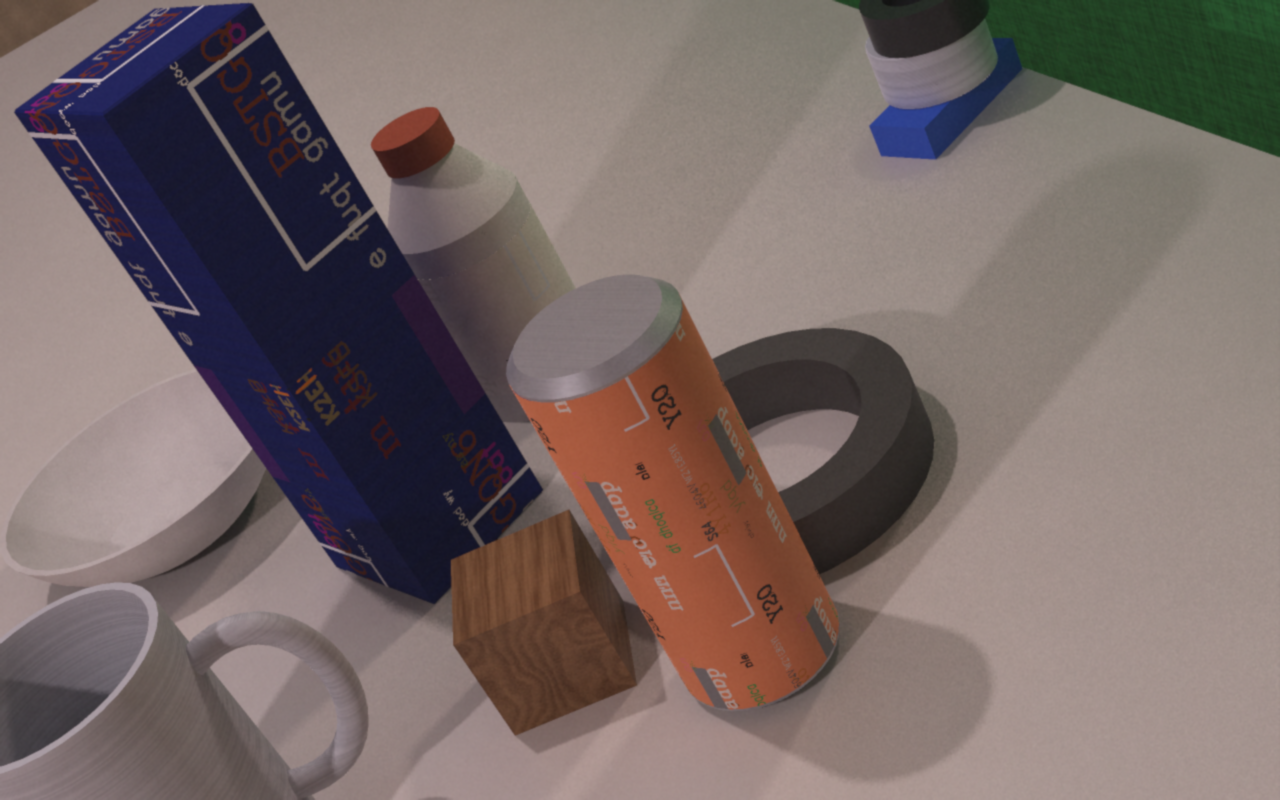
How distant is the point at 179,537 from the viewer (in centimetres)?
68.8

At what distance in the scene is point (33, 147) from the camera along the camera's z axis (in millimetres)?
1332

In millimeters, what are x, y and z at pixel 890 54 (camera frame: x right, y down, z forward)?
(107, -148, 724)

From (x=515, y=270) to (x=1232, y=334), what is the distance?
0.27m

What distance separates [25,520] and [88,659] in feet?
0.78

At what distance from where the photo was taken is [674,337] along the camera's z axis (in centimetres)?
45.0

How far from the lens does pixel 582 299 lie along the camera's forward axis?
47.4cm

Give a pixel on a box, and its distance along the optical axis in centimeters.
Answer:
(285,290), 56.5 centimeters

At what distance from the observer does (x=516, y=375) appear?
45.9cm

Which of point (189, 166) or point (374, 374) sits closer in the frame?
point (189, 166)

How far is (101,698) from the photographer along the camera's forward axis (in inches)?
21.39

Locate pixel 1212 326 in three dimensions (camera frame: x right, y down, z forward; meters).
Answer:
(0.192, -0.025, 0.566)

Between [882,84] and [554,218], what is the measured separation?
0.607ft

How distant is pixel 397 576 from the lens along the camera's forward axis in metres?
0.63

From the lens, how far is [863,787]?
18.64 inches

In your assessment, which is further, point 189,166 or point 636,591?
point 189,166

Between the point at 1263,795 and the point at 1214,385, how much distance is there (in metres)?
0.16

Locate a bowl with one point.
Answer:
[134,490]

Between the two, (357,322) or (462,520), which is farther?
(462,520)
